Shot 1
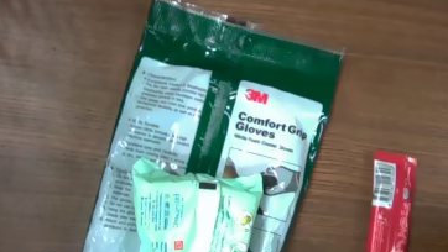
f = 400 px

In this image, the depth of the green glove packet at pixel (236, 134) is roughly 0.27 m.
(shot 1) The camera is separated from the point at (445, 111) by 0.29 m.
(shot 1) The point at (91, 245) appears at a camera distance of 0.26 m.
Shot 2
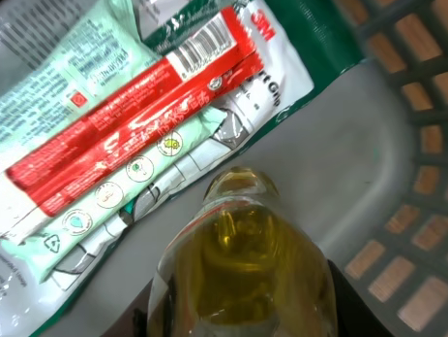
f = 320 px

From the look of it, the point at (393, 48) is 0.16 m from the camera.
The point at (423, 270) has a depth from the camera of 0.15 m.
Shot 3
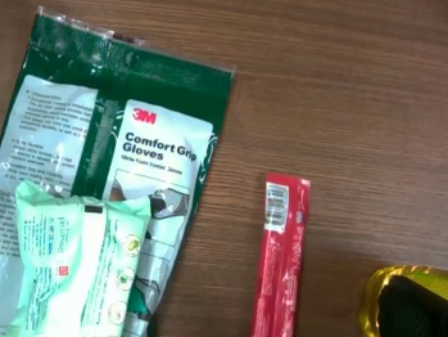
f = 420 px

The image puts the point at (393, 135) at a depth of 0.33 m.
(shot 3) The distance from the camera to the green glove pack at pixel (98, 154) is 0.26 m.
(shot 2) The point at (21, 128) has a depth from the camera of 0.14 m.
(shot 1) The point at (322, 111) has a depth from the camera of 0.28 m.
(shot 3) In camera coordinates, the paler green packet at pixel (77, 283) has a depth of 0.23 m.
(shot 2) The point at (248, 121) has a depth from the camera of 0.17 m.
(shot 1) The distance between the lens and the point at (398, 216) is 0.27 m.
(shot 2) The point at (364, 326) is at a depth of 0.06 m.
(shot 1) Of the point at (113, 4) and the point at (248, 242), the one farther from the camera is the point at (113, 4).
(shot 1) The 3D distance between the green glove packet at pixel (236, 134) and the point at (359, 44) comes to 0.12 m.
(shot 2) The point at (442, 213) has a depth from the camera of 0.16 m.
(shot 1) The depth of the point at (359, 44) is 0.29 m.
